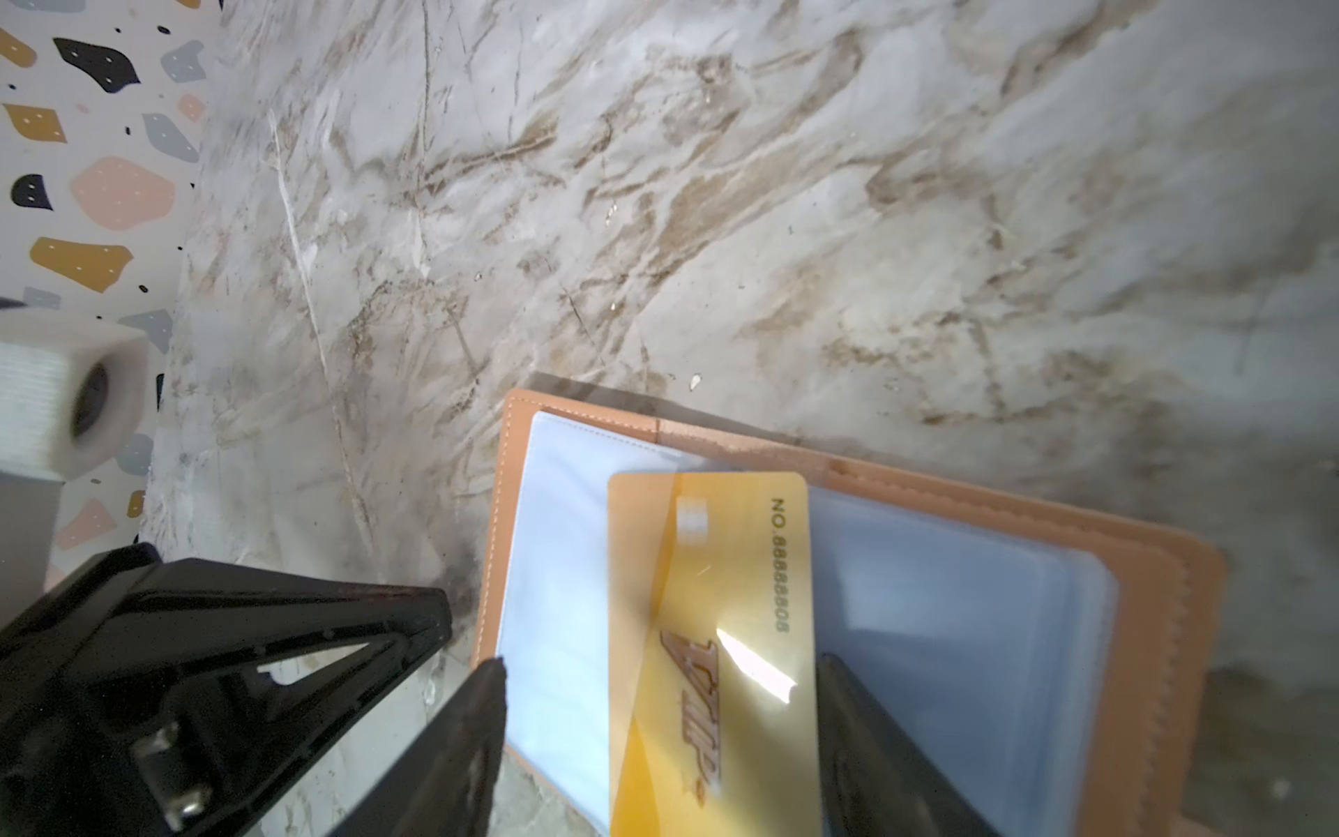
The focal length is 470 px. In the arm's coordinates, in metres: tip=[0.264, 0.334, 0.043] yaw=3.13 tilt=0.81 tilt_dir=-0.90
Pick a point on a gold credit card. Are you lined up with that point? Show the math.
Gold credit card: at (713, 713)
Where the gripper would land if lowered vertically: (692, 665)
Gap right in the picture ≈ 0.005 m
Gap up in the picture ≈ -0.008 m
Picture right, in the arm's axes = (cos(yaw), sin(yaw)) = (cos(3.13), sin(3.13)) = (-1.000, 0.012)
Picture up, in the arm's axes = (-sin(yaw), cos(yaw)) = (-0.012, -1.000)
Move = gap right · picture right + gap up · picture up = 0.005 · (-1.000, 0.012) + (-0.008) · (-0.012, -1.000) = (-0.005, 0.008) m
Goal = tip + move = (0.264, 0.334) + (-0.005, 0.008) = (0.259, 0.342) m
Length of the move = √((-0.005)² + 0.008²) = 0.009 m
Lined up (within 0.02 m)? 0.009 < 0.02, so yes
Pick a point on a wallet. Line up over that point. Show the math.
Wallet: at (1164, 570)
Where the gripper would land if lowered vertically: (692, 665)
Gap right in the picture ≈ 0.080 m
Gap up in the picture ≈ 0.026 m
Picture right, in the arm's axes = (cos(yaw), sin(yaw)) = (cos(3.13), sin(3.13)) = (-1.000, 0.012)
Picture up, in the arm's axes = (-sin(yaw), cos(yaw)) = (-0.012, -1.000)
Move = gap right · picture right + gap up · picture up = 0.080 · (-1.000, 0.012) + 0.026 · (-0.012, -1.000) = (-0.080, -0.025) m
Goal = tip + move = (0.264, 0.334) + (-0.080, -0.025) = (0.184, 0.309) m
Length of the move = √((-0.080)² + (-0.025)²) = 0.084 m
Lined up before moving (within 0.02 m)? 0.084 ≥ 0.02, so no
